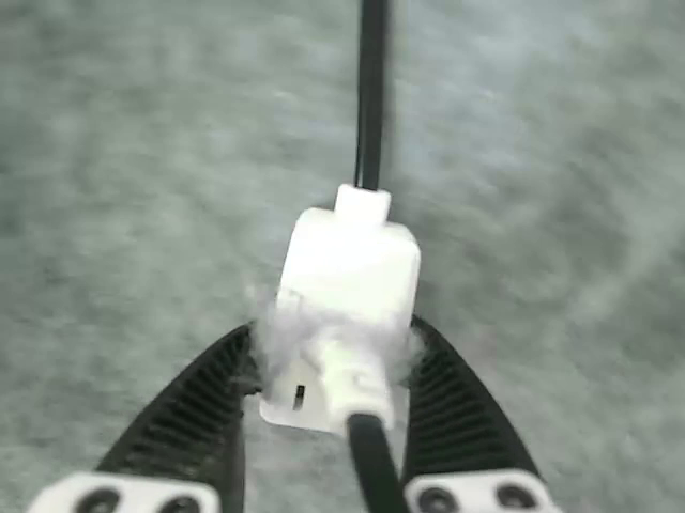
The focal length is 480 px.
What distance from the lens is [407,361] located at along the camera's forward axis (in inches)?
4.30

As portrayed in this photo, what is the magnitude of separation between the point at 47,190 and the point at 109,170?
0.02 metres

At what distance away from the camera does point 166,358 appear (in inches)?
5.15

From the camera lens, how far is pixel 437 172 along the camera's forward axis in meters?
0.11

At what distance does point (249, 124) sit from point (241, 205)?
0.063ft

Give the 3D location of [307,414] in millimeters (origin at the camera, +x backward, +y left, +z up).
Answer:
(-112, 10, -36)

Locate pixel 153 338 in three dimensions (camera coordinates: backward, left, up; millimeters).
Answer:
(-129, 53, -22)

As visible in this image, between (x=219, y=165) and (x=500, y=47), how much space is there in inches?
2.67

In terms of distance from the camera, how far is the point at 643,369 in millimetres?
131

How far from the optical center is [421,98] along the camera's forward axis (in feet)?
0.35

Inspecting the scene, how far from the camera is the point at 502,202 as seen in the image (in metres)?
0.12

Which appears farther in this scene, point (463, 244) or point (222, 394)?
point (463, 244)

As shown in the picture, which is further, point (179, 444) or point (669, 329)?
point (669, 329)

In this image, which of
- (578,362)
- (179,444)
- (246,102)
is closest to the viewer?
(179,444)

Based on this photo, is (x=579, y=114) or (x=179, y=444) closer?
(x=179, y=444)

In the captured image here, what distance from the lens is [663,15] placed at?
10.2 centimetres

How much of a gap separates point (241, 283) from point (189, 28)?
60 millimetres

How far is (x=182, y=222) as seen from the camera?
11.8cm

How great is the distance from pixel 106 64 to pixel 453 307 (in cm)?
9.9

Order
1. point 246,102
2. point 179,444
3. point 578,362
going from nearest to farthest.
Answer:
1. point 179,444
2. point 246,102
3. point 578,362

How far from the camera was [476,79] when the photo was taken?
0.11 meters

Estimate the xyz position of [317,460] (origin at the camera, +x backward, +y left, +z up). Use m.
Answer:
(-0.142, 0.010, -0.060)

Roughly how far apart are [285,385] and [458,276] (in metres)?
0.05
